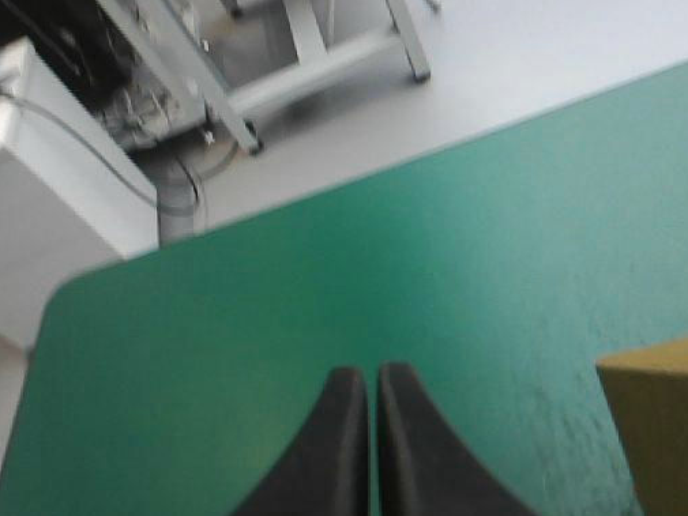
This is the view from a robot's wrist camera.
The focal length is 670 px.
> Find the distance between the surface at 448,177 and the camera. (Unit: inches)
The depth is 20.1 inches.
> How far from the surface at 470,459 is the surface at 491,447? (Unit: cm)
Roughly 30.3 centimeters in a straight line.
